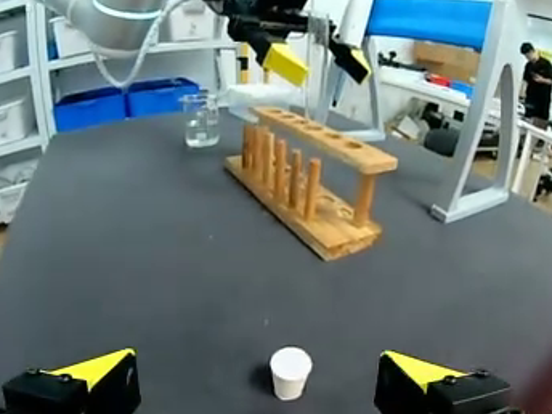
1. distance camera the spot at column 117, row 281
Estimated at 249 mm.
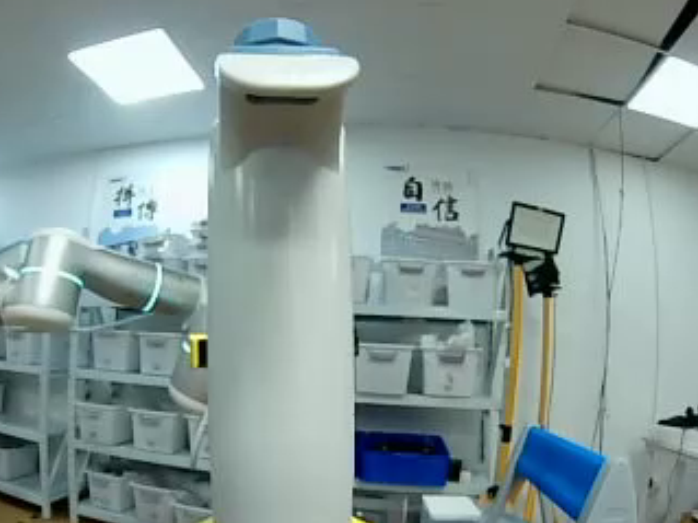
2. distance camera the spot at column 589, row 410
Estimated at 2483 mm.
